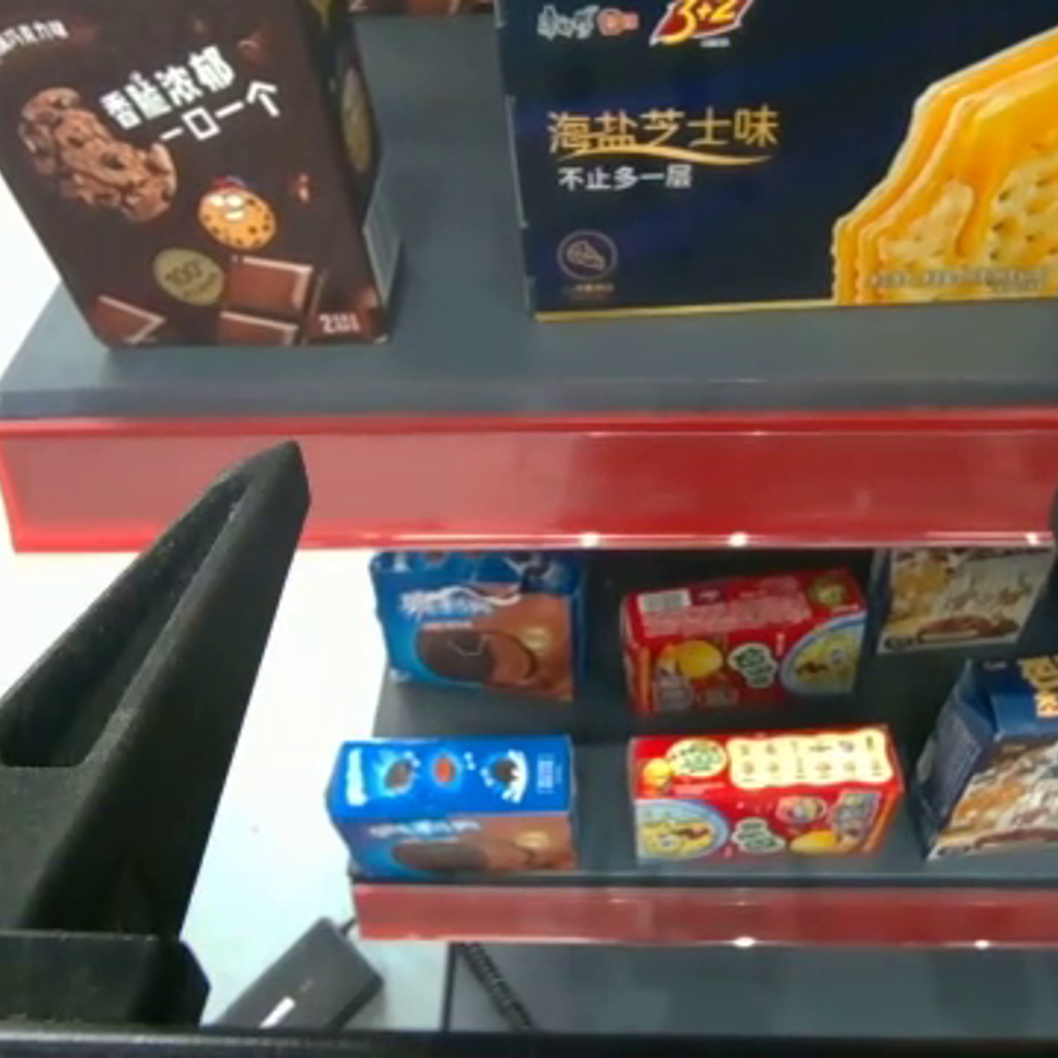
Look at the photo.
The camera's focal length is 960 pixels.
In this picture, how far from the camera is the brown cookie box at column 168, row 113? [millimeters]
225 mm

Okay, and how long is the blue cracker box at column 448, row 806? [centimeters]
12.8 cm

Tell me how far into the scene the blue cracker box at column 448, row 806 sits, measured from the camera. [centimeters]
50.7 cm

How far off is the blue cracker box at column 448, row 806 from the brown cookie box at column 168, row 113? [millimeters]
372 mm

